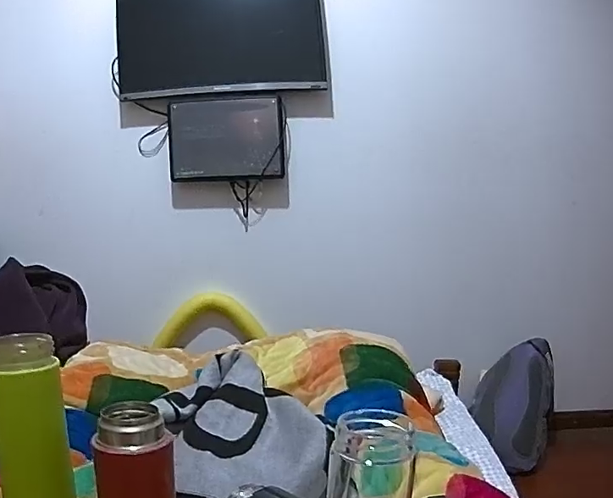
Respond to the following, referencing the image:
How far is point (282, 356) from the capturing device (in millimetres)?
1129

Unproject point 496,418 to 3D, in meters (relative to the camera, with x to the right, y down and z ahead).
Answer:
(0.705, 0.561, 1.724)

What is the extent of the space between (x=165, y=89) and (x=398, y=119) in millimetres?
832

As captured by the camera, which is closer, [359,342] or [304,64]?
[359,342]

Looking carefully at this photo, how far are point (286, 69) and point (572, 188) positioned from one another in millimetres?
1189

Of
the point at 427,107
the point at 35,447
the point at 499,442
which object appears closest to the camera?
the point at 35,447

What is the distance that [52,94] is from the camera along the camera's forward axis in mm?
1806

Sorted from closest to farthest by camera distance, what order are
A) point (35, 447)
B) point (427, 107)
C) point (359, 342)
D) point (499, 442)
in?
point (35, 447)
point (359, 342)
point (499, 442)
point (427, 107)

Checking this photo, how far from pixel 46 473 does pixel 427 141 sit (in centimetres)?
177.4

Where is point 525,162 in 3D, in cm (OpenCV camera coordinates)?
(86.0, -36.4, 190.2)

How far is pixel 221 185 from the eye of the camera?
187.0cm

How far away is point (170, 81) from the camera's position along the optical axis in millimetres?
1764

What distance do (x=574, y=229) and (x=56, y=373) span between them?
6.713 feet

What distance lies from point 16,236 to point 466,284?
68.96 inches

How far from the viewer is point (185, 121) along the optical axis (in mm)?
1777

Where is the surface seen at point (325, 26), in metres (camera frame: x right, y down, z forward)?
(0.107, -0.825, 1.825)

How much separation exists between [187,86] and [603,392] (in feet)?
6.84

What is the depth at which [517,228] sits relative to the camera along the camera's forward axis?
1.92 m

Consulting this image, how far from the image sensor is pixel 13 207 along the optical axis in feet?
6.03

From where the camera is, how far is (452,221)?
190.9 centimetres

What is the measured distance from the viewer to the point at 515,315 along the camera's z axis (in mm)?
1946

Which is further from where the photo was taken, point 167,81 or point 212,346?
point 212,346

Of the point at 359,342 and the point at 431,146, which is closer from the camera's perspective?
the point at 359,342
